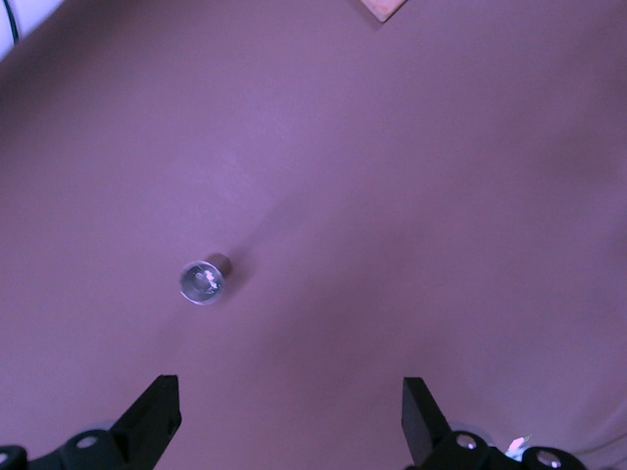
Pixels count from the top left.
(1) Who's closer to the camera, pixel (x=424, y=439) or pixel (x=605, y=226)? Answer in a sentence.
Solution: It looks like pixel (x=424, y=439) is nearer.
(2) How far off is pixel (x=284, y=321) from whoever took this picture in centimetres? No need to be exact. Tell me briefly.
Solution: Around 55 cm.
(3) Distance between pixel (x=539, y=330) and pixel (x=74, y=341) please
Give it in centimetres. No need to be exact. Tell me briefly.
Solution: Approximately 69 cm.
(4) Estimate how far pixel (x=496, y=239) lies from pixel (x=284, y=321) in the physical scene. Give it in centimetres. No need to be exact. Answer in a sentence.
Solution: They're about 34 cm apart.
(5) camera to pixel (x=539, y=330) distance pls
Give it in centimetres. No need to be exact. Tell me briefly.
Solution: 60 cm.
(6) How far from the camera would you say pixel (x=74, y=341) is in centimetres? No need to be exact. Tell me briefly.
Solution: Roughly 53 cm.
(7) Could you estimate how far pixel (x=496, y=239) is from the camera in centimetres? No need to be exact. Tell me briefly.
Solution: Around 58 cm.
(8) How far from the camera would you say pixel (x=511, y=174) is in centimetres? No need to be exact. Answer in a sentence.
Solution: It's roughly 57 cm from the lens.
